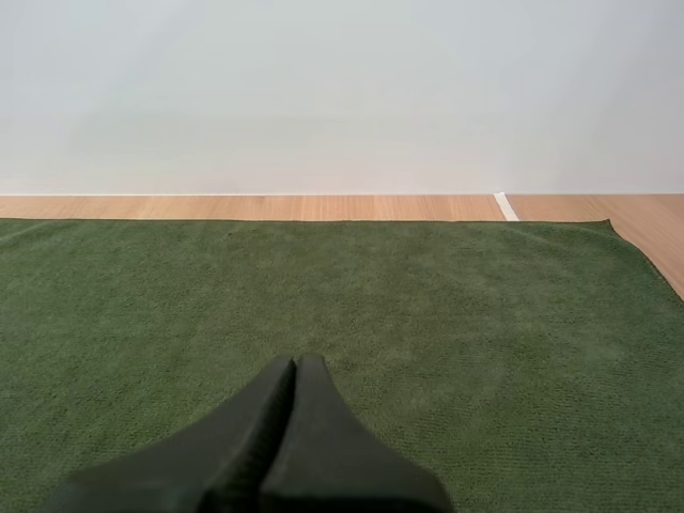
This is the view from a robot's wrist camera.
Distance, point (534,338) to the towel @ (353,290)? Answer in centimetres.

Around 13.8 centimetres

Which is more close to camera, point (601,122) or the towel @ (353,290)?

The towel @ (353,290)

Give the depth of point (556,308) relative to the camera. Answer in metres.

Around 0.313 metres

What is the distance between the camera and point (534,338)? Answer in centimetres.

Around 28.9 centimetres

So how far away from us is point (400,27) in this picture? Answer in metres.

Around 0.371 metres

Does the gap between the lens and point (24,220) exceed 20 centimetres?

Yes

